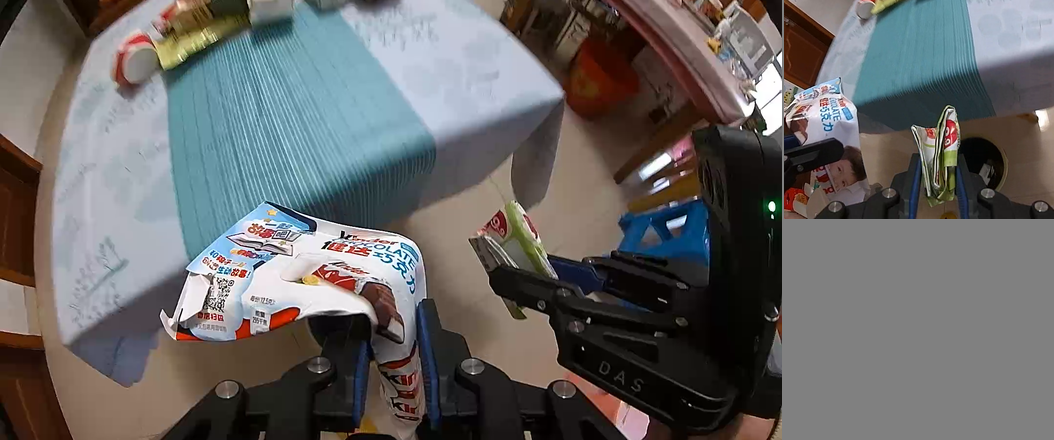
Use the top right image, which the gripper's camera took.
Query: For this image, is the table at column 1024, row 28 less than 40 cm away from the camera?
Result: yes
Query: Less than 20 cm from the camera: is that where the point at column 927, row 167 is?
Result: yes
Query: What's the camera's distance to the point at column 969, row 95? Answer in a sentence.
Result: The range from the camera to the point at column 969, row 95 is 23.8 cm.
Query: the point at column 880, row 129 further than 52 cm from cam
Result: no
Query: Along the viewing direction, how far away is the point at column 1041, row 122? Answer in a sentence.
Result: The point at column 1041, row 122 is at a depth of 65.2 cm.
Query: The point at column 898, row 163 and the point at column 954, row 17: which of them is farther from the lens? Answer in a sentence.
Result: Depth comparison of the point at column 898, row 163 and the point at column 954, row 17: the farther is the point at column 898, row 163.
